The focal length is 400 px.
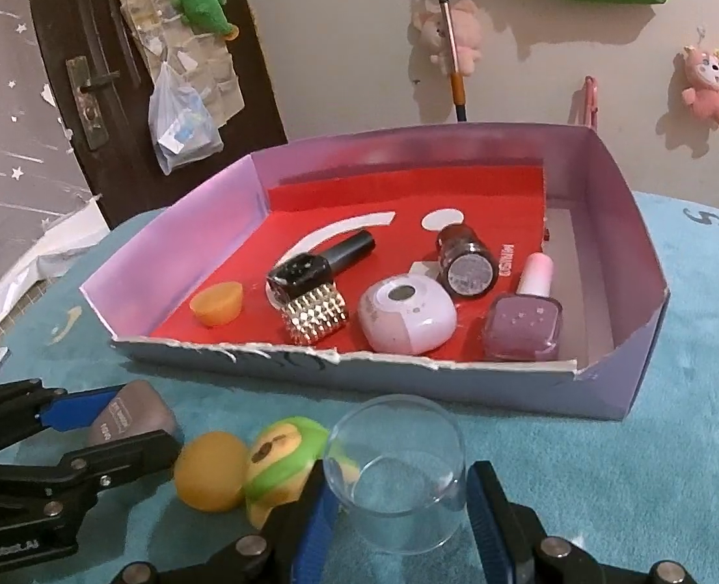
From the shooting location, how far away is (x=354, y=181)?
1.118ft

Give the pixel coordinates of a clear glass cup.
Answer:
[401,473]

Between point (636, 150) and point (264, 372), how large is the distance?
1.268m

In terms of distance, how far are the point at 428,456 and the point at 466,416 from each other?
3.5 centimetres

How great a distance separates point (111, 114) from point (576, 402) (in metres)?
1.091

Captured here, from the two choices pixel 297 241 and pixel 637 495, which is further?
pixel 297 241

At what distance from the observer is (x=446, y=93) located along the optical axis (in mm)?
1134

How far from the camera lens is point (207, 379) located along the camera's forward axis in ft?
0.712

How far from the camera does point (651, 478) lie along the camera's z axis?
10.8 cm

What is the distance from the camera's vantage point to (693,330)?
157mm

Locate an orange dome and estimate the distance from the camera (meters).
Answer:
(207, 470), 0.147 meters

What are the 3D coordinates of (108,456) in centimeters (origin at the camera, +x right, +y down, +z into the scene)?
(-10.3, 5.9, 12.7)

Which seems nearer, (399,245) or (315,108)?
(399,245)

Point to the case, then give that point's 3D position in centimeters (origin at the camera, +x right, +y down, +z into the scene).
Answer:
[133, 420], at (-10.2, 5.1, 15.0)

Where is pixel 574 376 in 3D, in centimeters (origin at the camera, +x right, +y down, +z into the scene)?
(7.1, 2.6, 11.6)

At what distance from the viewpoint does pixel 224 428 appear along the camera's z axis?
0.605 feet

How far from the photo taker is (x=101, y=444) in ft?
0.428

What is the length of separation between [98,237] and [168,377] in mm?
719

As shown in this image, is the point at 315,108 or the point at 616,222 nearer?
the point at 616,222

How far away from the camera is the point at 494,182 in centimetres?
29.6
